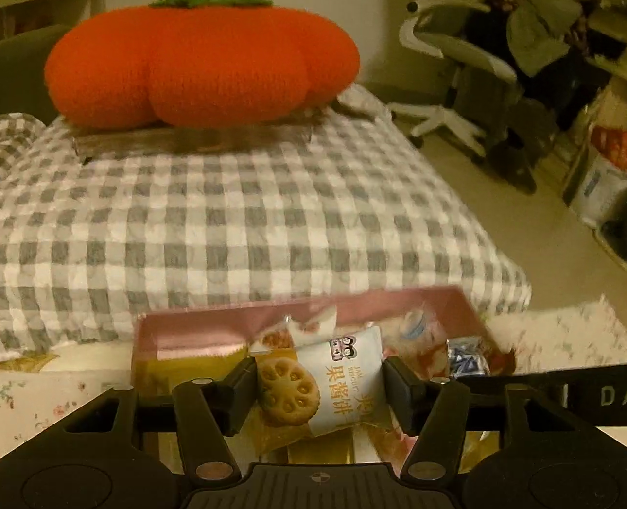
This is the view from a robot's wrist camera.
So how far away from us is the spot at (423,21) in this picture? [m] roughly 1.247 m
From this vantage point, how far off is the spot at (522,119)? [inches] roughly 43.8 in
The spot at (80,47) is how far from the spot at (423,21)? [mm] roughly 1436 mm
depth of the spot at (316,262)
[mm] roughly 271 mm
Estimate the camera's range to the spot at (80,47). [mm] roughly 250 mm
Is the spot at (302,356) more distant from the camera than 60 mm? yes
